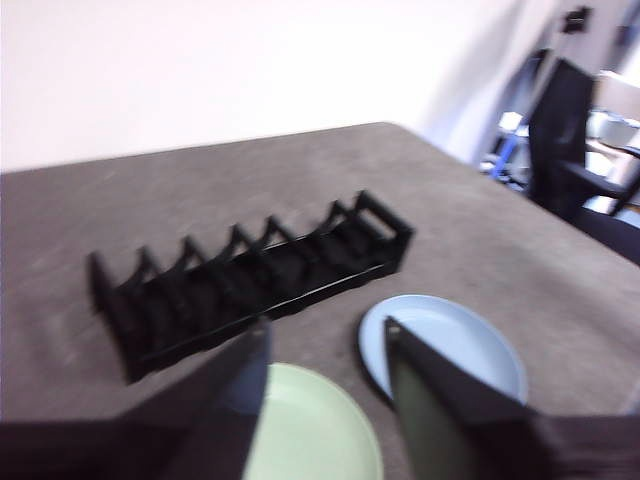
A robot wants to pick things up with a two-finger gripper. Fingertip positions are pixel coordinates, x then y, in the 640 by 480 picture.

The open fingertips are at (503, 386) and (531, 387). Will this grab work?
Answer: No

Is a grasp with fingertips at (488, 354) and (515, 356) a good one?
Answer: Yes

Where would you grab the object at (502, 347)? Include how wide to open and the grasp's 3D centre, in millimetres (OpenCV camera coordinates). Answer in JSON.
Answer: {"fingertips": [[347, 334], [387, 338]], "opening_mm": 52, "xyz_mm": [50, 120, 564]}

